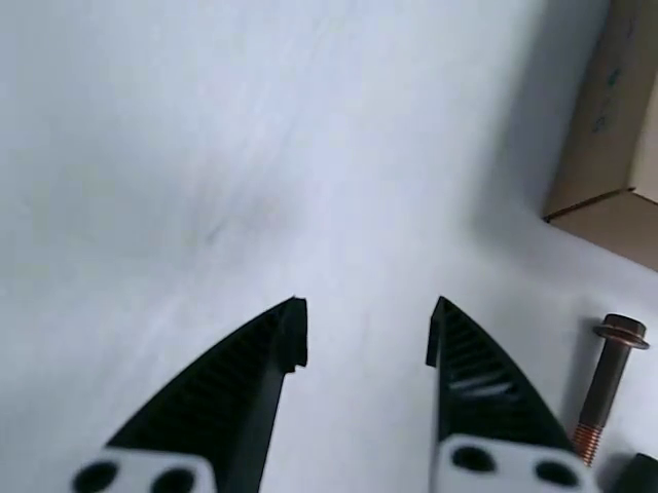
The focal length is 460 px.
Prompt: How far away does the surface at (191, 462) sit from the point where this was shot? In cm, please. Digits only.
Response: 7.4

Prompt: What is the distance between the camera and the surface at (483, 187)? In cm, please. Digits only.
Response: 21.6

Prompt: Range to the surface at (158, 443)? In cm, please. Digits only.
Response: 8.2

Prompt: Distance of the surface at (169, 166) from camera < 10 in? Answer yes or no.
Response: yes

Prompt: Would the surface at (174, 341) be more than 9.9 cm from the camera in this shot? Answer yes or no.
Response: yes

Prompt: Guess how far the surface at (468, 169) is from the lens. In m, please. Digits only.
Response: 0.217

